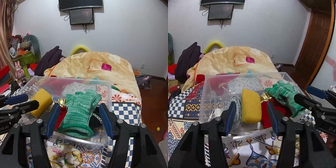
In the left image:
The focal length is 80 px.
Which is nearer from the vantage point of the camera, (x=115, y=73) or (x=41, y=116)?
(x=41, y=116)

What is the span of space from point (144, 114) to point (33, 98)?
3.929 feet

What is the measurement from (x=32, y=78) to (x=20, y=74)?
2.975ft

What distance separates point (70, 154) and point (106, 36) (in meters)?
1.515

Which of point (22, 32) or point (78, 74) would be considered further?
point (22, 32)

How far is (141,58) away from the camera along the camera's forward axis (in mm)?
1312

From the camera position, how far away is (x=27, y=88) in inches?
8.73

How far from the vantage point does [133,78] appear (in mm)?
586

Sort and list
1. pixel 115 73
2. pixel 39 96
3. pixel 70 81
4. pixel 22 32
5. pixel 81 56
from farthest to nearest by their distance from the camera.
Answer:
1. pixel 22 32
2. pixel 81 56
3. pixel 115 73
4. pixel 70 81
5. pixel 39 96

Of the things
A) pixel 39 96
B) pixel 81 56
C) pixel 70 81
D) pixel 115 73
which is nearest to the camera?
pixel 39 96

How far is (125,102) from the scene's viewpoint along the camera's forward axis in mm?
240

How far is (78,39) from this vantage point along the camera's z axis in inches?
52.52

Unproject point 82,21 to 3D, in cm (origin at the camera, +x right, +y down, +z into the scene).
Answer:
(-0.3, -100.9, 106.0)

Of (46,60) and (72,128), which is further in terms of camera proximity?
(46,60)

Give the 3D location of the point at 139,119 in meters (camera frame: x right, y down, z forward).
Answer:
(0.179, 0.110, 0.203)

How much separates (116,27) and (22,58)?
69.24 inches

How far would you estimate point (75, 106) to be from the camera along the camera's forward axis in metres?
0.139

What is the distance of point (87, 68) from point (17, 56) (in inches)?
55.43

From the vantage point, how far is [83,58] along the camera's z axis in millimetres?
731

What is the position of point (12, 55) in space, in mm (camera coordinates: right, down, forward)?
(-1490, -599, 1170)

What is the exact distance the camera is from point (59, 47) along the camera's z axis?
4.797 ft

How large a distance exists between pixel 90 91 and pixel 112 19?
1444mm

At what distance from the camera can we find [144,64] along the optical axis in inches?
53.33
